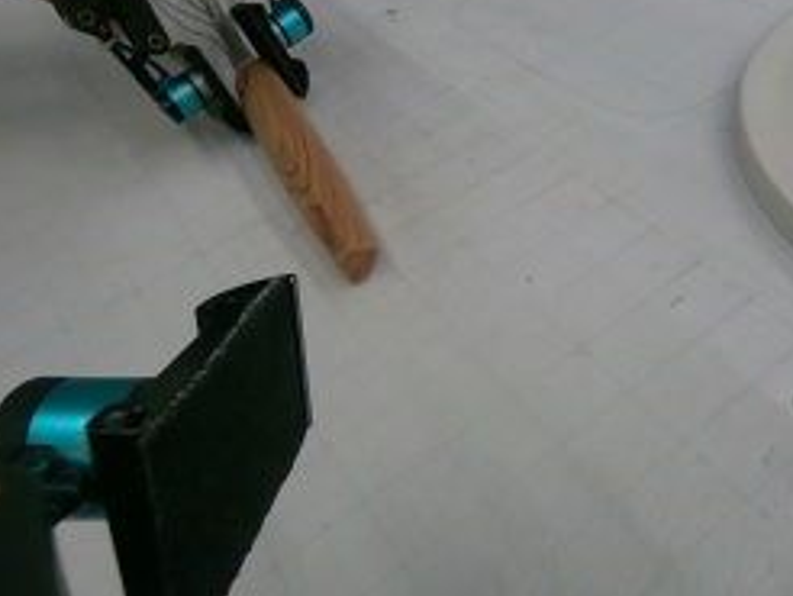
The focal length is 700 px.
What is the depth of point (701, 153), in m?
0.243
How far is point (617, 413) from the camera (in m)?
0.179
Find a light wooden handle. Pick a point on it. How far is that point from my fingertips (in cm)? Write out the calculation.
Where the fingertips would meet: pixel (557, 327), depth ≈ 11.2 cm
Light wooden handle: pixel (288, 133), depth ≈ 25.2 cm
Ahead = object depth - fingertip depth = 25.2 - 11.2 = 14.0 cm
Right of the fingertips ≈ -8.6 cm
Down from the fingertips ≈ -6.2 cm
Straight-line distance = √(ahead² + right² + down²) = √(14.0² + (-8.6)² + (-6.2)²) = 17.6 cm
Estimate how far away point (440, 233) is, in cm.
23.3
